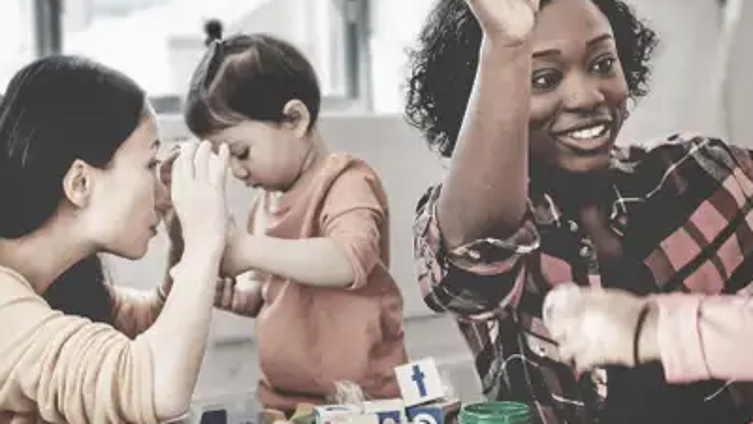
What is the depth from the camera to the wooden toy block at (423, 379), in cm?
117.3
